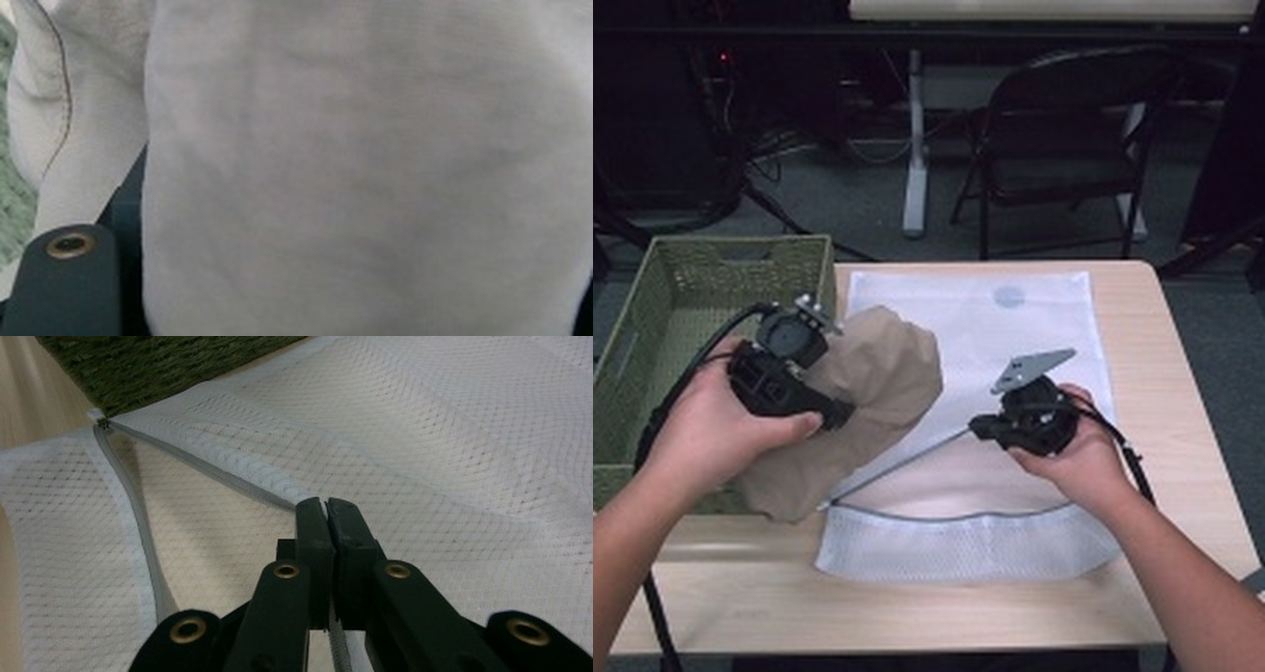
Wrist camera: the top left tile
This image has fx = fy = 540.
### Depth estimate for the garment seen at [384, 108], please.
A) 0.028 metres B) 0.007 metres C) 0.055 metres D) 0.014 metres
C) 0.055 metres

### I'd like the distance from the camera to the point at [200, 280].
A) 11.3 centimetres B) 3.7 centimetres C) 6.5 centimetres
C) 6.5 centimetres

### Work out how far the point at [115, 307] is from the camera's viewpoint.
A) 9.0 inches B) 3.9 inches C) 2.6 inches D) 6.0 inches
C) 2.6 inches

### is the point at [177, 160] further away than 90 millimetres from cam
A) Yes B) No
B) No

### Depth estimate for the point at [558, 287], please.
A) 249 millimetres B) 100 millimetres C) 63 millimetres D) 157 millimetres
C) 63 millimetres

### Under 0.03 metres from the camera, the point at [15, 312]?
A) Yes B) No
B) No

